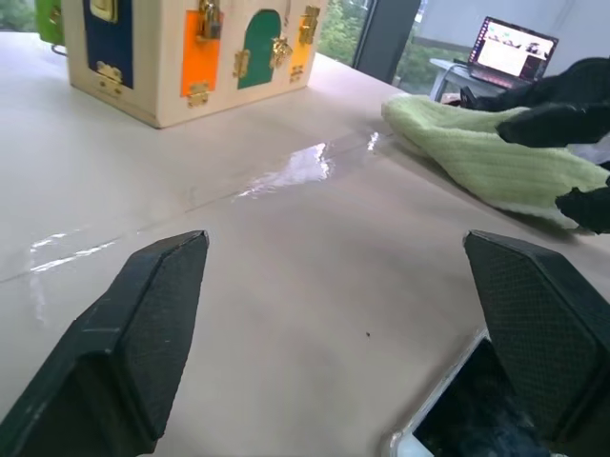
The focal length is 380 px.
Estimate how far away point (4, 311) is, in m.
0.162
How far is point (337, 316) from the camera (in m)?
0.208
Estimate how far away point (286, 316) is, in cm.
19.9
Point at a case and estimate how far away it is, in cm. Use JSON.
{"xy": [170, 62], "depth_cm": 30.1}
